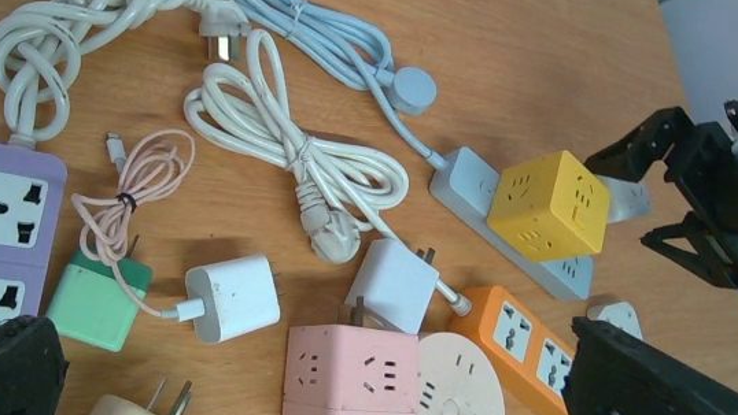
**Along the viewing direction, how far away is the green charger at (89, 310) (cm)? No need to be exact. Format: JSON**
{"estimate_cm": 26}

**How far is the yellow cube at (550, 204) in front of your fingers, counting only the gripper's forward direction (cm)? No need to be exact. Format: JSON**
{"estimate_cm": 25}

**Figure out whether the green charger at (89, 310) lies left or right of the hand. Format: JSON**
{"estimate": "left"}

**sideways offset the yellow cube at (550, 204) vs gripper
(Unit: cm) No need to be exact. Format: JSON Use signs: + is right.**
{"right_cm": 17}

